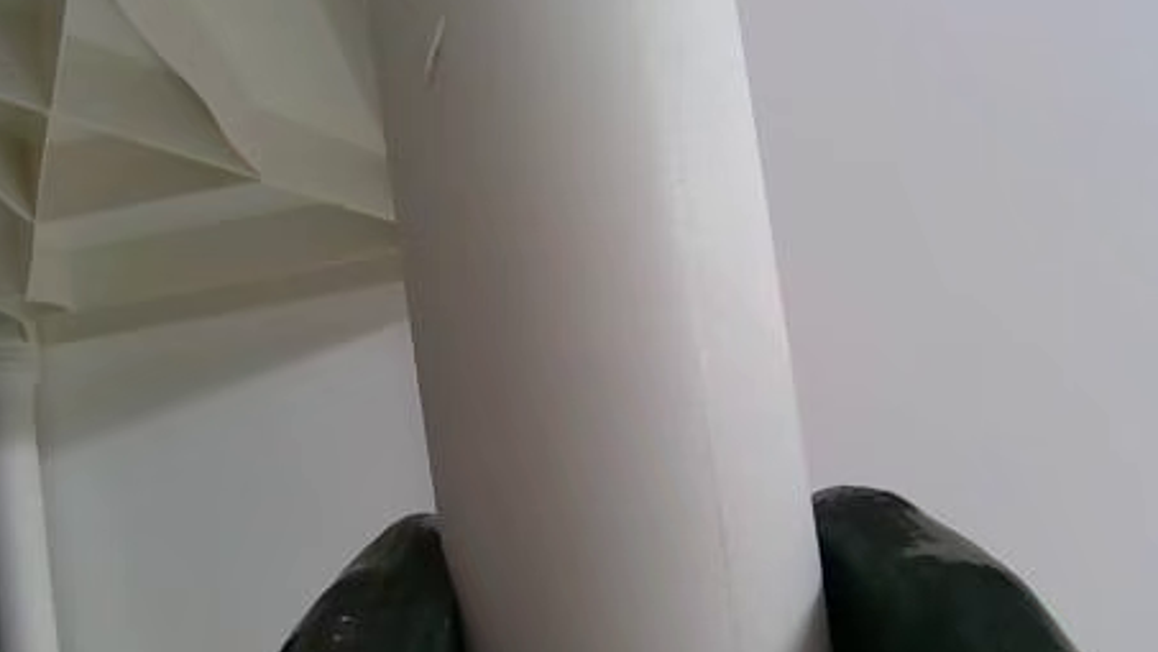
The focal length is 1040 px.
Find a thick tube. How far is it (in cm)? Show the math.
Position in the image: (573, 144)
Edge pixels: (437, 488), (799, 438)
Size in pixels = sqrt((799 - 437)^2 + (488 - 438)^2) = 365 px
True size ≈ 2.9 cm
Depth = focal length * true size / size in pixels = 1040 * 2.9 / 365 = 8.3 cm
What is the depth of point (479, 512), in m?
0.080
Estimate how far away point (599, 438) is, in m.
0.075
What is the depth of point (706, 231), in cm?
7.7
